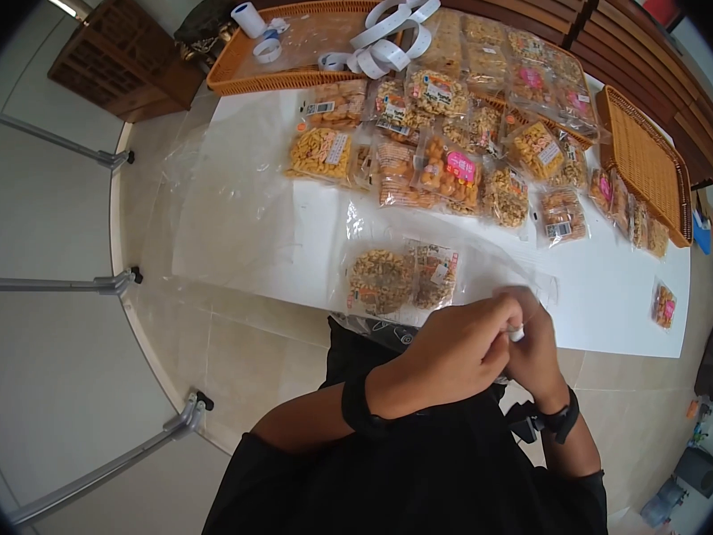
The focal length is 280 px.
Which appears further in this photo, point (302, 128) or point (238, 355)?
point (238, 355)

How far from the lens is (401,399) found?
211 mm

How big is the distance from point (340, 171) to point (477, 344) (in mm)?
249

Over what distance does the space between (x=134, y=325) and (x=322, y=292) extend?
63.34 inches

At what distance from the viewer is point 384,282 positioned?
323mm

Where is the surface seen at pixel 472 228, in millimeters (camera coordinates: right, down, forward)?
(157, -54, 347)

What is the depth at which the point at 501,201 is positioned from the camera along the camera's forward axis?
30.4cm

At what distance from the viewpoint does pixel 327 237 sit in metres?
0.369

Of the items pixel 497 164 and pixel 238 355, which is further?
pixel 238 355

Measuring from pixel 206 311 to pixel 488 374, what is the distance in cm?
130.7

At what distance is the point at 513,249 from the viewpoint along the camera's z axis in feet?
1.110

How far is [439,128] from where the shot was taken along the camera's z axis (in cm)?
30.2

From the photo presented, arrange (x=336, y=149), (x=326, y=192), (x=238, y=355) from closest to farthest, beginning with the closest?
(x=336, y=149) < (x=326, y=192) < (x=238, y=355)

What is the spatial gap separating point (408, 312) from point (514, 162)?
0.837ft

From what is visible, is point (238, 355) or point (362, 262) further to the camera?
point (238, 355)

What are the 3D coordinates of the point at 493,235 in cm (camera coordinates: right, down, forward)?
(18.8, -4.5, 34.2)

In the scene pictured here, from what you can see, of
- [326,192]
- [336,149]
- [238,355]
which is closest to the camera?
[336,149]

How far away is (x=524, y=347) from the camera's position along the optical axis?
24.2cm

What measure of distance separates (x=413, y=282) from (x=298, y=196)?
202 mm

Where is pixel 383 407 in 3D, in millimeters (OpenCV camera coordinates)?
(23, 122, 217)

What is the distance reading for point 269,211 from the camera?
378mm

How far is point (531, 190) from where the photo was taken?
340mm

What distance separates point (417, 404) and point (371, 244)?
0.692 feet
